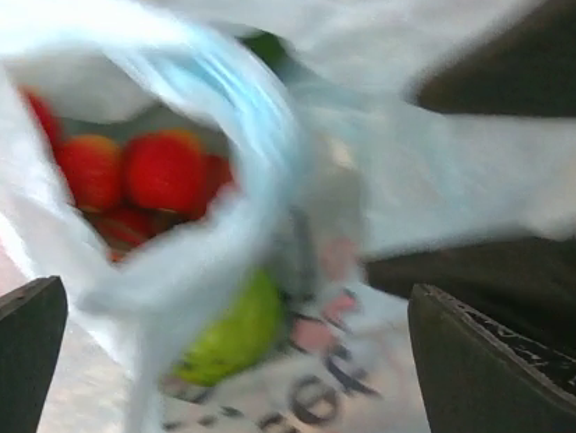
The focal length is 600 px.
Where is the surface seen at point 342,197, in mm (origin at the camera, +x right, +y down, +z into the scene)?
(29, -10, 325)

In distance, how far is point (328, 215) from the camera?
1.069ft

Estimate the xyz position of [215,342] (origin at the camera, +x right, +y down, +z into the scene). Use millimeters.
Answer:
(-33, 57, 268)

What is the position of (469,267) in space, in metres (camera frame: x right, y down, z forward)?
(0.044, 0.012, 0.149)

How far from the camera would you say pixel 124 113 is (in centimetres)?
29.3

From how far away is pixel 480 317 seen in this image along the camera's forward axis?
11.9 centimetres

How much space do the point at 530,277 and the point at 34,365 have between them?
10.9 cm

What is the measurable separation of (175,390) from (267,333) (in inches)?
2.00

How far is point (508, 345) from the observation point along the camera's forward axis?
103 mm

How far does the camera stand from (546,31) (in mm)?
169

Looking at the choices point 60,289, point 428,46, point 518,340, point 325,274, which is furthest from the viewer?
point 325,274

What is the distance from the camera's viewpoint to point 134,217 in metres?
0.280

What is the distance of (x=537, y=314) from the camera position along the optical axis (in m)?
0.138

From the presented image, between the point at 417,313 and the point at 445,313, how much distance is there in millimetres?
20

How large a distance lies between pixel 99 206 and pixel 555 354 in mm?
217

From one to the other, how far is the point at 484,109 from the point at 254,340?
0.142m

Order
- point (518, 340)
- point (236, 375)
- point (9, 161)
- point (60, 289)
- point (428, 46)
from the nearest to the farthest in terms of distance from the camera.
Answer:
point (518, 340) < point (60, 289) < point (9, 161) < point (428, 46) < point (236, 375)

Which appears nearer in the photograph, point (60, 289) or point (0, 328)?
point (0, 328)

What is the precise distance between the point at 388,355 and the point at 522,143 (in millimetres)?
105

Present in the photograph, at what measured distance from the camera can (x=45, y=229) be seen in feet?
0.600

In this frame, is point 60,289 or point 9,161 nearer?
point 60,289

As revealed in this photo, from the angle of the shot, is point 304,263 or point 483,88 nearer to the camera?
point 483,88

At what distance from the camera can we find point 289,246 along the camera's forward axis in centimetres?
32.8
